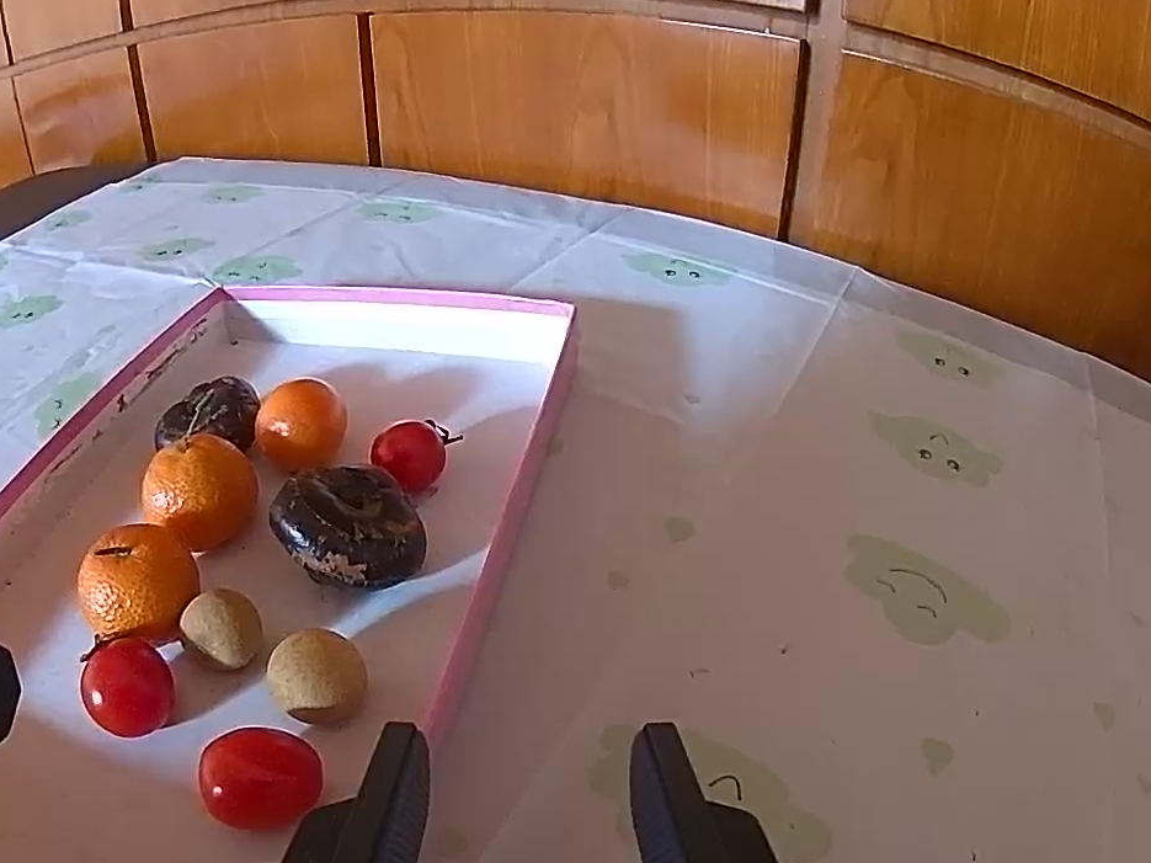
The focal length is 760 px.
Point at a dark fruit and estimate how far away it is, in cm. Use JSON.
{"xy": [348, 523], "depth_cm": 21.6}
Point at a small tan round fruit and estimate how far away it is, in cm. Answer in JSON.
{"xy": [314, 674], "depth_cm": 18.8}
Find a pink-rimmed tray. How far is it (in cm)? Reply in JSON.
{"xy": [83, 824], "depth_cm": 17.2}
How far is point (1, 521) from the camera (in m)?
0.23
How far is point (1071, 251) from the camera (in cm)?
37.3
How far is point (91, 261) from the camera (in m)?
0.48
